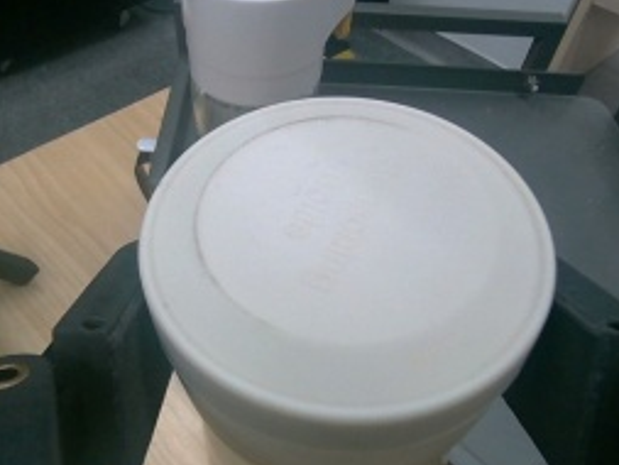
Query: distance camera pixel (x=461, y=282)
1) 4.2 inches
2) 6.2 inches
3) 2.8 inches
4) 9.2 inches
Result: 3)
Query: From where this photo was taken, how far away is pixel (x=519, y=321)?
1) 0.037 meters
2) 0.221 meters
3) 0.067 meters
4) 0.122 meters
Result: 3)
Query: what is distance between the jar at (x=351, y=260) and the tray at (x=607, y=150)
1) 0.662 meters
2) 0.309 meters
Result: 2)
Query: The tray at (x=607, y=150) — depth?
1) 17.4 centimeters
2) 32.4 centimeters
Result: 2)
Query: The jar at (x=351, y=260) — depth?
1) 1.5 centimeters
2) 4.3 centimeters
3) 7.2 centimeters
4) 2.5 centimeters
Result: 3)
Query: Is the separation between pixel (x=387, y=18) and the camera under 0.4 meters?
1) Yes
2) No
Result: 1)
